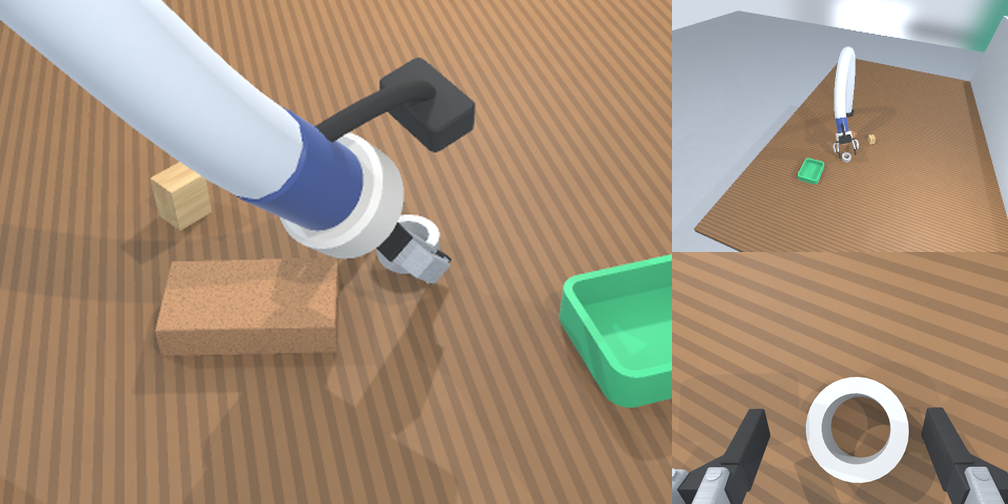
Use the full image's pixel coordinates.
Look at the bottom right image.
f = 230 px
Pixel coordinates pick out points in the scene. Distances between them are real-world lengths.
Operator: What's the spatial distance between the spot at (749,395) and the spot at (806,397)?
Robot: about 36 mm
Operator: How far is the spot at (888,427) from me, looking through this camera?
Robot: about 123 mm
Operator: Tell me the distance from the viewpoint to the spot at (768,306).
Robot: about 150 mm
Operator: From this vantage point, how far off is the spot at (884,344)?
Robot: about 131 mm
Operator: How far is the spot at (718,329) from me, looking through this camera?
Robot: about 155 mm
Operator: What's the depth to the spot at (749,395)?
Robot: about 142 mm
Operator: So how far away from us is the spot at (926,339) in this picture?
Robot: about 127 mm
